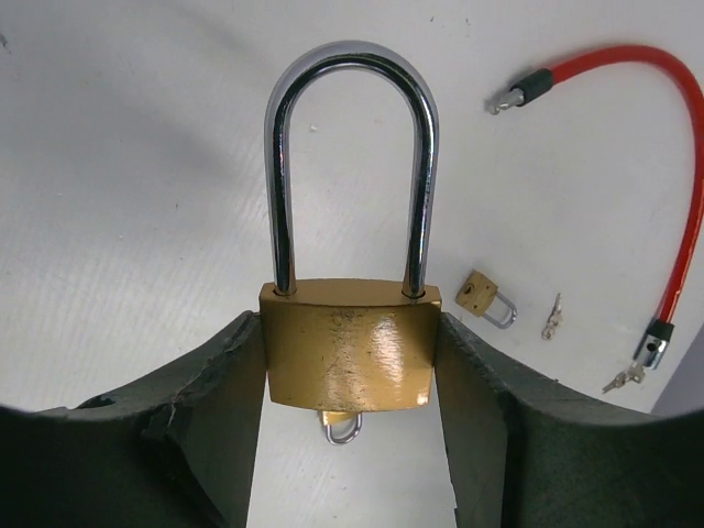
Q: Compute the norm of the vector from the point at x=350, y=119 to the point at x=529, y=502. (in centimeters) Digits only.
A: 21.9
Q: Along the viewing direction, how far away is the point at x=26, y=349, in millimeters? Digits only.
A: 205
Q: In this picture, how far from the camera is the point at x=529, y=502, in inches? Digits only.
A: 2.6
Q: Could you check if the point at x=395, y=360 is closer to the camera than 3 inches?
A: no
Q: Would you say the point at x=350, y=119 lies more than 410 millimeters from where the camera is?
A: no
